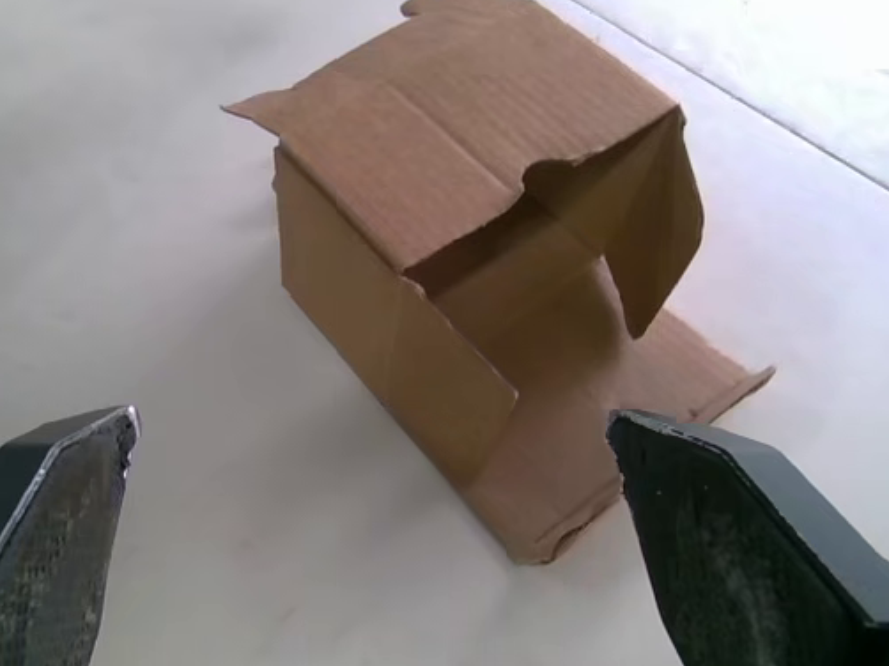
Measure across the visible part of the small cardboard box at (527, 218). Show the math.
Real size ~ 12.3 cm
Endpoints: (352, 365), (670, 100)
Apparent size = sqrt((670 - 352)**2 + (365 - 100)**2) = 414 px
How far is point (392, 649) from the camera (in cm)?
18.9
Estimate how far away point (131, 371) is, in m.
0.24
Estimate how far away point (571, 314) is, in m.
0.24
